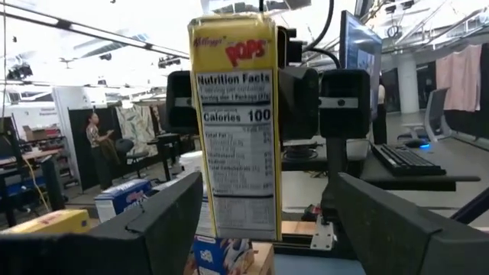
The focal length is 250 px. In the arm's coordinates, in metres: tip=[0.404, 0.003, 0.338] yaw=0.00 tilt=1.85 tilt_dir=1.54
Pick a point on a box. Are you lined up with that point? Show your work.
Box: at (238, 137)
Spot straight below the gripper: (269, 182)
Error right in the picture ≈ -0.012 m
Error up in the picture ≈ 0.014 m
Picture right, in the arm's axes = (cos(yaw), sin(yaw)) = (cos(0.00), sin(0.00)) = (1.000, 0.000)
Picture up, in the arm's axes = (-sin(yaw), cos(yaw)) = (0.000, 1.000)
Move = error right × picture right + error up × picture up = -0.012 × (1.000, 0.000) + 0.014 × (0.000, 1.000) = (-0.012, 0.014) m
Goal = tip + move = (0.404, 0.003) + (-0.012, 0.014) = (0.392, 0.017) m
Distance to move = √((-0.012)² + 0.014²) = 0.018 m
Lined up (within 0.02 m)? 0.018 < 0.02, so yes
